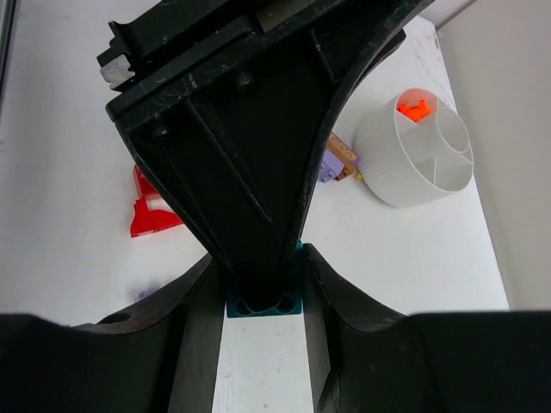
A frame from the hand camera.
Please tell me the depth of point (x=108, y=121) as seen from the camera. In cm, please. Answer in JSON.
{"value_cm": 33.8}
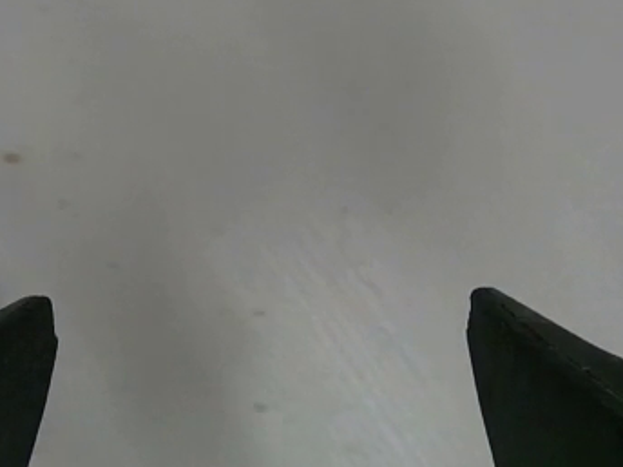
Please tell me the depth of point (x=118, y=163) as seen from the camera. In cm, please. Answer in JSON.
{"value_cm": 26.5}
